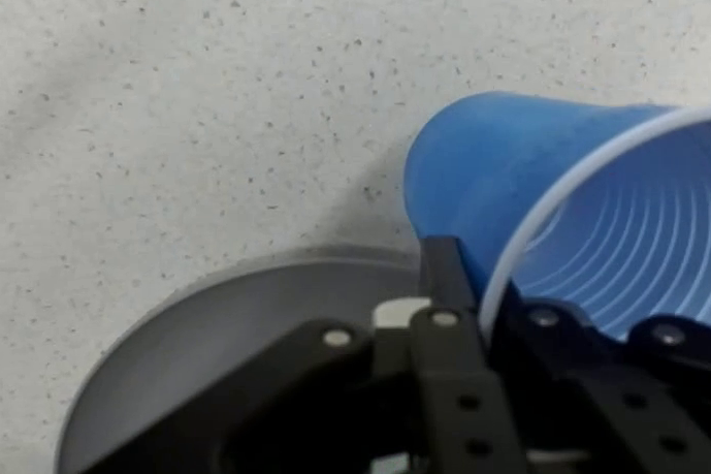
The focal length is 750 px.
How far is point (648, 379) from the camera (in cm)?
10.3
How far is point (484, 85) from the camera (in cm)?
32.0
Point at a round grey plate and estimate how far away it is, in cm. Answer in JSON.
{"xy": [235, 310], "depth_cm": 34.6}
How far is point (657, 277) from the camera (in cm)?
20.8
